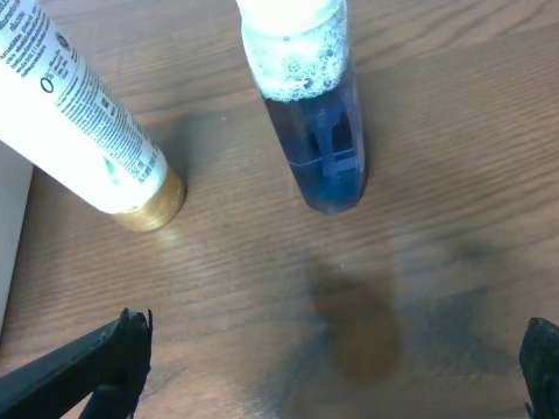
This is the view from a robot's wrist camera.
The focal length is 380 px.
For the shortest reach from an image edge to the white tube, should the arm enter from the right or left edge? Left
In an unmirrored copy of the camera image, which side of the white tube would the blue bottle @ (x=318, y=128) appear on: left or right? Right
